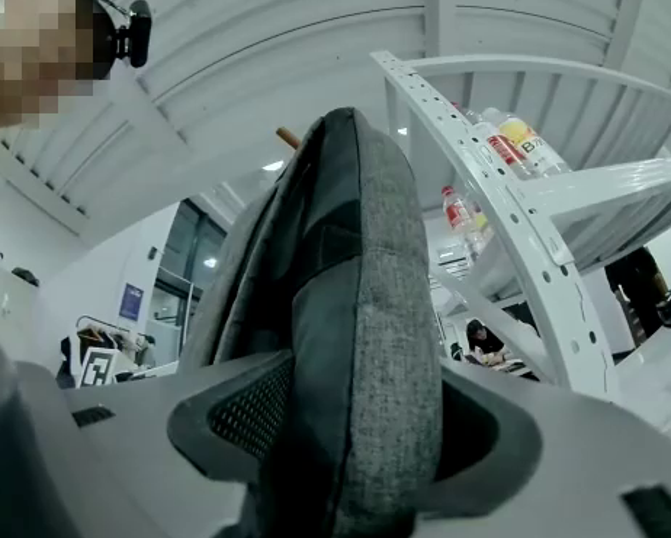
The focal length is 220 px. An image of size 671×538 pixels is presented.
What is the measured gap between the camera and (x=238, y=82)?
3.336ft

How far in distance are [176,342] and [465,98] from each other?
4.74 metres

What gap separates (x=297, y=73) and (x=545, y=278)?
59.97 inches

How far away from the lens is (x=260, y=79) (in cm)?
102.2

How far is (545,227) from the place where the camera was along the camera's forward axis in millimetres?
143

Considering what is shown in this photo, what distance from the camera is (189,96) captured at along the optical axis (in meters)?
1.04

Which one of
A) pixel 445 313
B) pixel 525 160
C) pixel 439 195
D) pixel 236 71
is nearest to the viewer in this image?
pixel 525 160

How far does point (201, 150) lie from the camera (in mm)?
1370

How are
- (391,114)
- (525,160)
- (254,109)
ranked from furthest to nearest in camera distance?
(254,109), (391,114), (525,160)

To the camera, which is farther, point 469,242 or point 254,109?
point 254,109

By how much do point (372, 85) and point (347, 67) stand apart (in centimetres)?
20.0

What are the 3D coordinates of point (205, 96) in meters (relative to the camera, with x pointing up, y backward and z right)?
(1.079, -1.060, -0.870)

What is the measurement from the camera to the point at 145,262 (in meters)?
2.75

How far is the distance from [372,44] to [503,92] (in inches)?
39.72

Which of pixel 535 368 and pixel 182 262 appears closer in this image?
pixel 535 368

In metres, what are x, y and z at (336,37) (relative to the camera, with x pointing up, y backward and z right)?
(1.282, -0.837, -0.019)

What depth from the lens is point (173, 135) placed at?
1195 millimetres

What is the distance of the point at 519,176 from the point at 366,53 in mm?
1384

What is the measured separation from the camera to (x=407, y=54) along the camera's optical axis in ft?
3.04

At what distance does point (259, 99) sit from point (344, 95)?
56.0cm

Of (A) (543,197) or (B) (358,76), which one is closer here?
(A) (543,197)

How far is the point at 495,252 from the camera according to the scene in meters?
0.28

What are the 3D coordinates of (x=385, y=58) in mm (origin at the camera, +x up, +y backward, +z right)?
(478, -362, 109)
